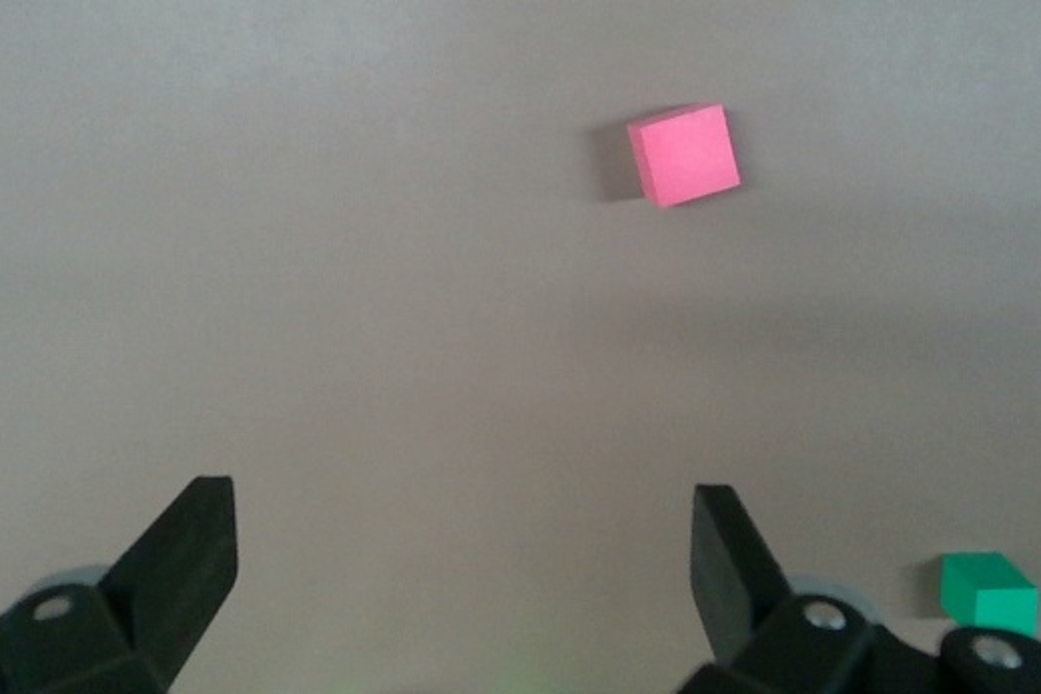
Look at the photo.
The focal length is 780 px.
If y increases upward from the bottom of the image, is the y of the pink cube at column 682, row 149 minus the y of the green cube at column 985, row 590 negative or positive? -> positive
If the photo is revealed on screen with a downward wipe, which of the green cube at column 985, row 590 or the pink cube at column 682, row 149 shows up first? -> the pink cube
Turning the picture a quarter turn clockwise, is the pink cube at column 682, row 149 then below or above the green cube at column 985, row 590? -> above
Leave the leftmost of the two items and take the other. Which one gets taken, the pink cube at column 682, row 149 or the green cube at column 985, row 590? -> the green cube
